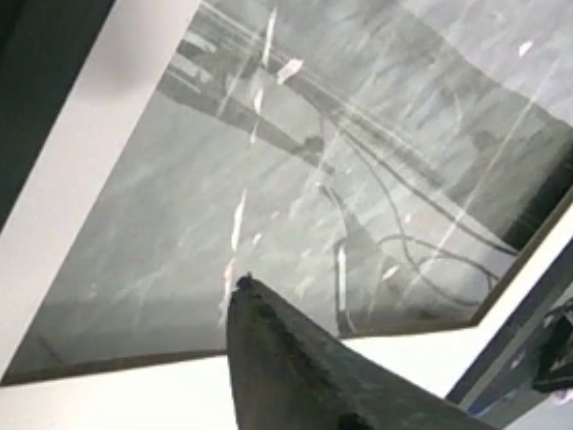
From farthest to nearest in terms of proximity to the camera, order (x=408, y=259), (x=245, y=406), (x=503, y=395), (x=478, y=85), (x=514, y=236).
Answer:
(x=503, y=395) > (x=514, y=236) > (x=408, y=259) > (x=478, y=85) > (x=245, y=406)

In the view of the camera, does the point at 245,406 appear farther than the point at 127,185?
No

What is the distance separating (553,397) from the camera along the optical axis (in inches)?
26.91

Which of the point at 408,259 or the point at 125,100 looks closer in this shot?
the point at 125,100

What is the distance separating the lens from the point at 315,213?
28.5 centimetres

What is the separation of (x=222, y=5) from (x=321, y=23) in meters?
0.04

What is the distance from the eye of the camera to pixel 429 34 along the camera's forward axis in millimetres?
266

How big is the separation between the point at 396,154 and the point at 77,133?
14.8 cm

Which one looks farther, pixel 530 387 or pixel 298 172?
pixel 530 387

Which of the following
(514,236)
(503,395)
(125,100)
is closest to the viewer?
(125,100)

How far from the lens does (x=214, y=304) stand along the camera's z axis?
279mm

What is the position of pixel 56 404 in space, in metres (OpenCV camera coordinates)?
(-0.060, 0.050, 0.230)

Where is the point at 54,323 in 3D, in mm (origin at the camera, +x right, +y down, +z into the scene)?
(-61, 29, 228)

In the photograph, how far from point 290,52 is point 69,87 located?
0.08m

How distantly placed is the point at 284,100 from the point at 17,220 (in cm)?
8.9

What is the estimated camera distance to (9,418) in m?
0.22

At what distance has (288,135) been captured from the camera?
249 millimetres

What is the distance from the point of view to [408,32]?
25.7cm

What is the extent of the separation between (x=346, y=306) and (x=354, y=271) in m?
0.02

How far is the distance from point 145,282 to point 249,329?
118 mm

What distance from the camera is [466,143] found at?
327mm

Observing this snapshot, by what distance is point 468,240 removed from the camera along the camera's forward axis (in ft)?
1.27

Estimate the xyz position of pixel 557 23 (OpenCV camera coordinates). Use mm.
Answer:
(86, -63, 317)
